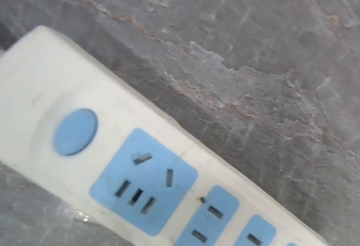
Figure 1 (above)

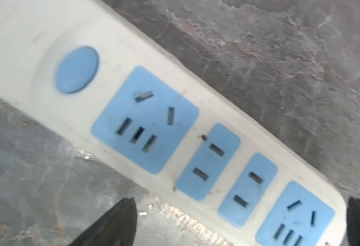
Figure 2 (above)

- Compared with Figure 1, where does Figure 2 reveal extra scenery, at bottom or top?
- Bottom.
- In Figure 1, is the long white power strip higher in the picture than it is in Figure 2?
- No.
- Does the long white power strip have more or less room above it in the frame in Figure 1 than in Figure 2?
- More.
